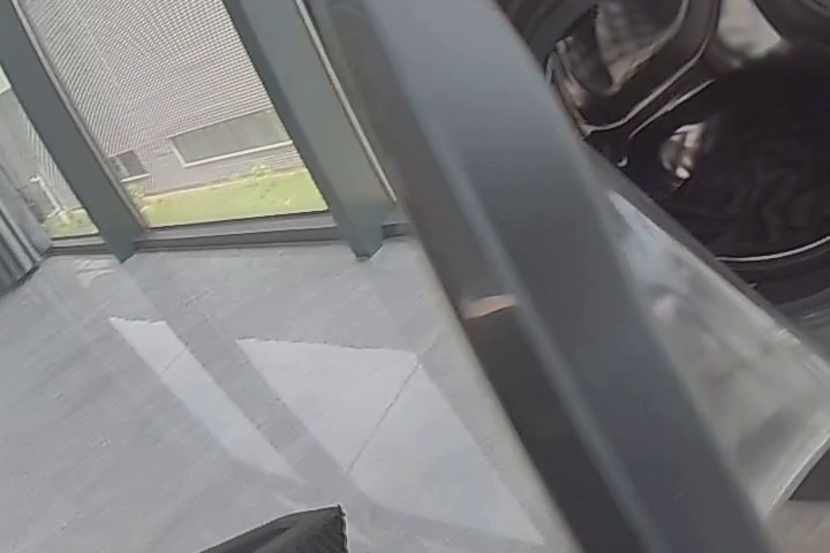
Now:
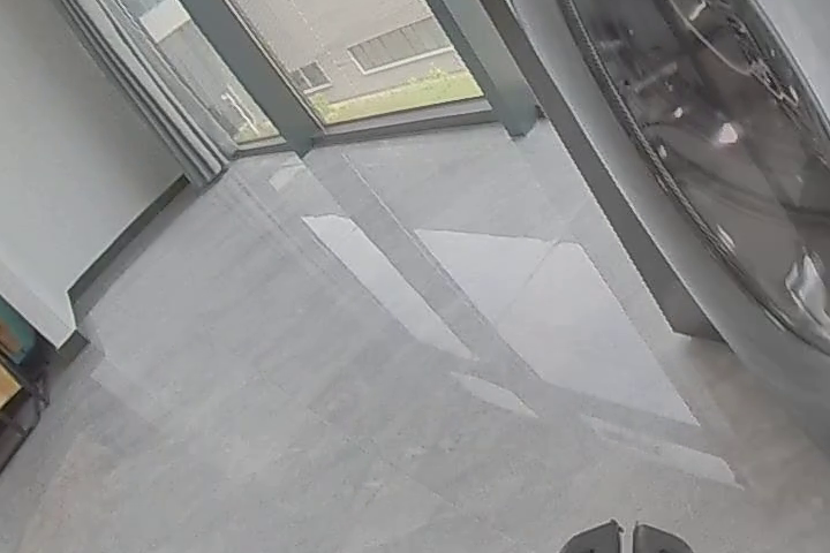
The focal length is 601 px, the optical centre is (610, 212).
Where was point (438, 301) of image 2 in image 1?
[282, 435]
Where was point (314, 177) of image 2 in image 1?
[135, 286]
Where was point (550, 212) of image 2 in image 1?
[400, 343]
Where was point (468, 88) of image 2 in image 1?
[308, 197]
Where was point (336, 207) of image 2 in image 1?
[159, 322]
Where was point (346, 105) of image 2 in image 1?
[164, 200]
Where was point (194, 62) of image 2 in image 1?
[7, 138]
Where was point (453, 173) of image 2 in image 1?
[291, 291]
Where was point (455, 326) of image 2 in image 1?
[304, 464]
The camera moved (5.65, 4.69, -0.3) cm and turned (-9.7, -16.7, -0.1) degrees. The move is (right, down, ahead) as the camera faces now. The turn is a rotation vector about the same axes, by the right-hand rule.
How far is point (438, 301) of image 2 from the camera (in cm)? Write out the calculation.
Same point in image 1: (282, 435)
Lens distortion: too large to triangulate
Depth by eye ≈ 115.0 cm
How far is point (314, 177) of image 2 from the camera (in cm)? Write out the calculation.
Same point in image 1: (135, 286)
Lens distortion: too large to triangulate
Depth by eye ≈ 215.2 cm
